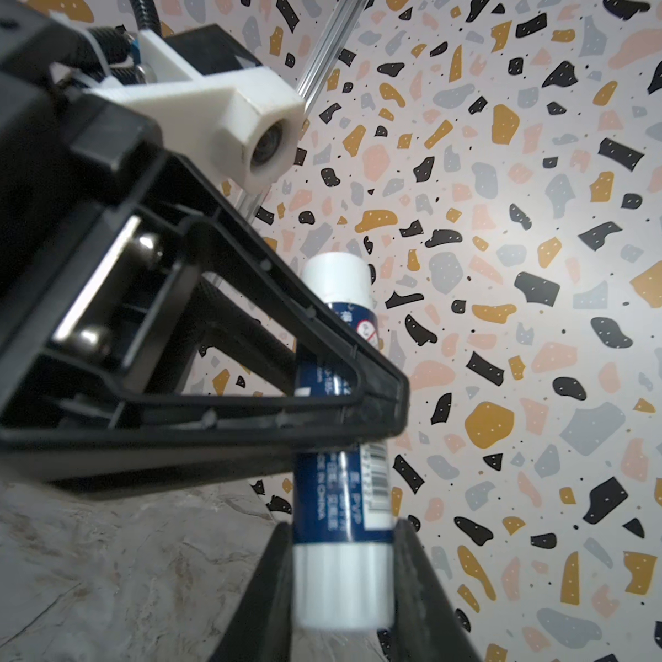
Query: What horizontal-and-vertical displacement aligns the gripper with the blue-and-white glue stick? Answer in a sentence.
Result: The horizontal and vertical correction to target the blue-and-white glue stick is 0.001 m right and 0.016 m up.
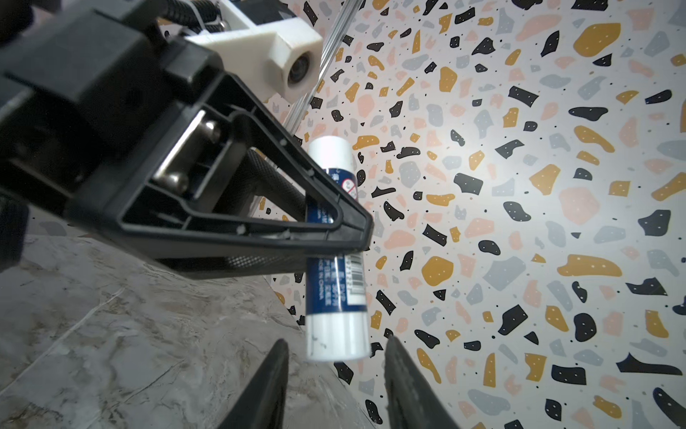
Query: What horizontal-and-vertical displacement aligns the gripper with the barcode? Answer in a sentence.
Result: The horizontal and vertical correction to target the barcode is 0.008 m right and 0.021 m up.
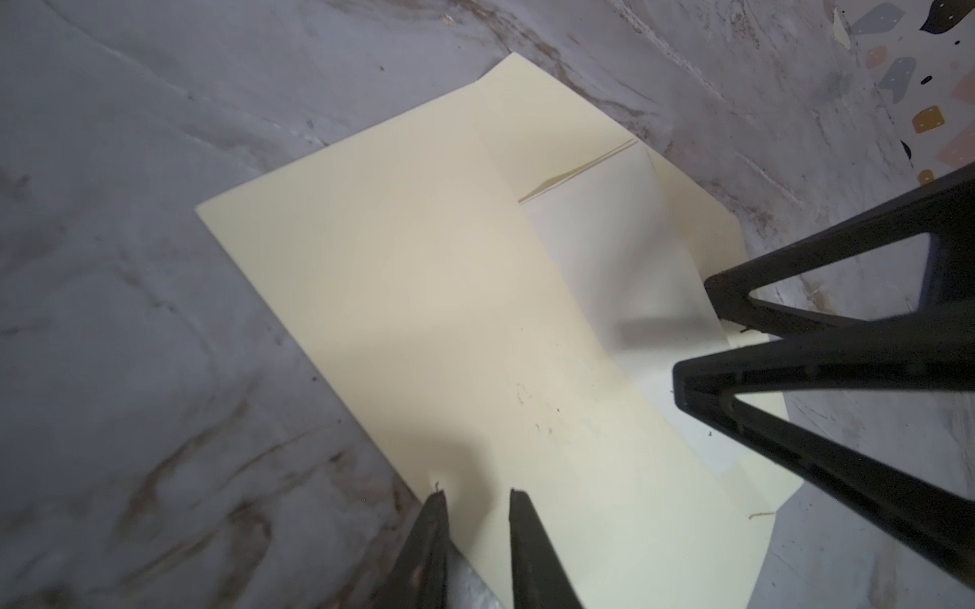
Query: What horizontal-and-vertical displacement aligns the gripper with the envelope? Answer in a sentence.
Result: The horizontal and vertical correction to target the envelope is 0.006 m right and 0.029 m up.
